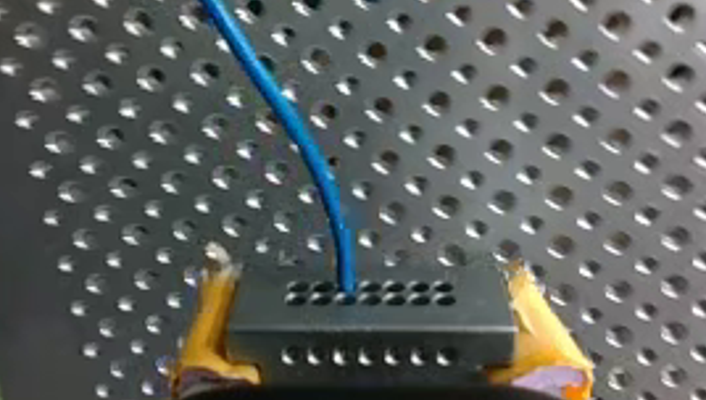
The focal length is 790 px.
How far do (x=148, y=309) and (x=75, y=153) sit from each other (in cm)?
6.9

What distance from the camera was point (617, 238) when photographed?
29.4 centimetres

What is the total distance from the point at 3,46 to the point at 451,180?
6.59 inches

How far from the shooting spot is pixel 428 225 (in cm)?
29.5

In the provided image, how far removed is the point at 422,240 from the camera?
29.8 cm

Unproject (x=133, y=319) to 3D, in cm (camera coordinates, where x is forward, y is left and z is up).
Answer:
(32.3, 8.9, -4.9)

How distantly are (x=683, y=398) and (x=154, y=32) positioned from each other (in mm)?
245

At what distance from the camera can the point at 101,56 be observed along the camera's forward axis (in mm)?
281

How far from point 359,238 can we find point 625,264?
0.325ft

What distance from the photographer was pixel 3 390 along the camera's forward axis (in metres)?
0.343

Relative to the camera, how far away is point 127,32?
10.91 inches

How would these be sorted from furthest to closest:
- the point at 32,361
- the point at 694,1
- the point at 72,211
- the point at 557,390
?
the point at 32,361
the point at 72,211
the point at 694,1
the point at 557,390

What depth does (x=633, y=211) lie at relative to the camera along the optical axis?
0.286 meters

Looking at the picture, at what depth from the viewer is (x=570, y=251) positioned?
29.5 centimetres

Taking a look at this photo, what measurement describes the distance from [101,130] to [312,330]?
0.672ft

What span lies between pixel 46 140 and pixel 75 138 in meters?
0.011

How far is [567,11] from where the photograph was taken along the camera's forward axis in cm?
26.1

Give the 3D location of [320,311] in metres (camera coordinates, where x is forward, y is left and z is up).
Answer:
(0.115, 0.005, -0.016)

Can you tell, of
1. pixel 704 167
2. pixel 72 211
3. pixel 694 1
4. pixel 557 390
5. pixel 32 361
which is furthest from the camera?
pixel 32 361

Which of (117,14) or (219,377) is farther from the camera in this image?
(117,14)

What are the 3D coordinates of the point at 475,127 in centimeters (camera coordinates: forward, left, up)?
(28.2, -4.4, 2.6)

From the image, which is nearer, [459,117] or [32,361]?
[459,117]

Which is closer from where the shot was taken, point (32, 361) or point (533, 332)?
point (533, 332)
